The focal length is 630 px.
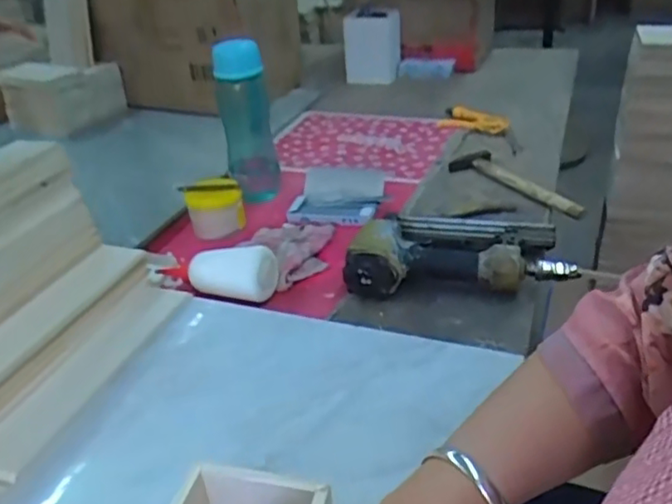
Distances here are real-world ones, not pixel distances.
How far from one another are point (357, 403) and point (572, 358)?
0.239 m

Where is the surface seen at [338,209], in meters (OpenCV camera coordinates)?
(0.003, -0.062, 0.914)

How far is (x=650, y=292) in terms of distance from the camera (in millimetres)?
343

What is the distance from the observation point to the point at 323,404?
0.566 m

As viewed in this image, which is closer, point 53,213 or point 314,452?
point 314,452

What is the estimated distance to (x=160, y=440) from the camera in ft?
1.750

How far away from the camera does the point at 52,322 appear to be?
0.646m

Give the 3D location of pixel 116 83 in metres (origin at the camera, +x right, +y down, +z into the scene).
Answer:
(-0.465, -0.358, 1.327)

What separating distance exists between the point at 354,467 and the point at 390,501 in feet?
0.505

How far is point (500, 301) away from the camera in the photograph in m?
0.685

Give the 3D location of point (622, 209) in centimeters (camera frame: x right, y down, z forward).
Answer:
(45.1, -6.7, 98.6)

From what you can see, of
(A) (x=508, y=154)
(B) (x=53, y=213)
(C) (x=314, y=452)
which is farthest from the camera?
(A) (x=508, y=154)

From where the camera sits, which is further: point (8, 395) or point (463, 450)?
point (8, 395)

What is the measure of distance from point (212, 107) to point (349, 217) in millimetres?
568

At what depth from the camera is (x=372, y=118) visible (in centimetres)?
125.9

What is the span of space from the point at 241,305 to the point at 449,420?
27.3 cm

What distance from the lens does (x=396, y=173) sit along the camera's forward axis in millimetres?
1028

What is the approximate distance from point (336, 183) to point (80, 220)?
0.405 m

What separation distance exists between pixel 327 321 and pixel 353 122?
650 mm

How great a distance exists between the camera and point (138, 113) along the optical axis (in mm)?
1281

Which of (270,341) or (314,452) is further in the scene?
(270,341)

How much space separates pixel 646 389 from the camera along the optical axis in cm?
35.2

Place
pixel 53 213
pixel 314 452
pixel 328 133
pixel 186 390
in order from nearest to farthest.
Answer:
pixel 314 452, pixel 186 390, pixel 53 213, pixel 328 133
